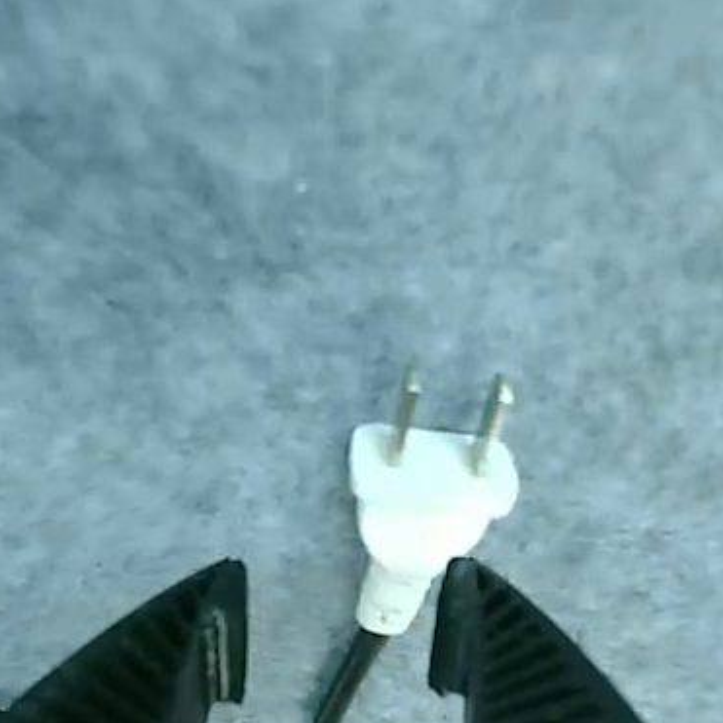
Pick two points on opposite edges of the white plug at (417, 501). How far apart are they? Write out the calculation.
Real size ≈ 2.4 cm
Edge pixels: (357, 505), (517, 496)
Apparent size = √((517 − 357)² + (505 − 496)²) = 160 px
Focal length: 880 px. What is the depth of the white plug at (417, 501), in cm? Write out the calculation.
Depth = focal length × real size / apparent size = 880 × 2.4 / 160 = 13.2 cm
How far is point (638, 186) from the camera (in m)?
0.108
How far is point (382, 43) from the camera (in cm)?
10.1
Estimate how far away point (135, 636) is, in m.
0.107
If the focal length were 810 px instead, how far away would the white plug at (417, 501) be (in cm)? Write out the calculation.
Depth = focal length × real size / apparent size = 810 × 2.4 / 160 = 12.2 cm
